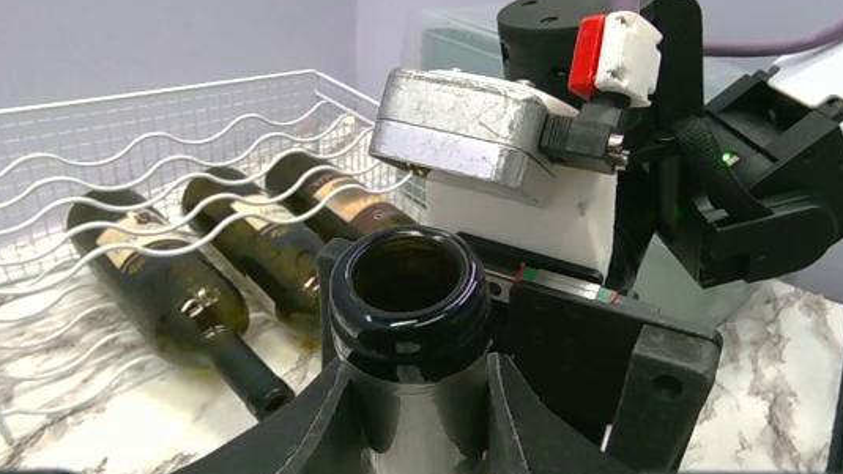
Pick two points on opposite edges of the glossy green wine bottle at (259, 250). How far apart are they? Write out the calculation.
Actual size: about 6.2 cm
Endpoints: (236, 271), (291, 222)
Size in pixels = sqrt((291 - 236)^2 + (271 - 222)^2) = 74 px
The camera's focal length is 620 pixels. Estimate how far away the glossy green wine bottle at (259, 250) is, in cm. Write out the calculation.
Distance from the camera = focal length * actual size / size in pixels = 620 * 6.2 / 74 = 51.9 cm
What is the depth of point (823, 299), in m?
0.680
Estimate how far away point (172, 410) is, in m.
0.447
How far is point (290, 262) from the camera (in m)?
0.495
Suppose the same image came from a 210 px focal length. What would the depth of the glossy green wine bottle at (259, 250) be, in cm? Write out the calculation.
Distance from the camera = focal length * actual size / size in pixels = 210 * 6.2 / 74 = 17.6 cm
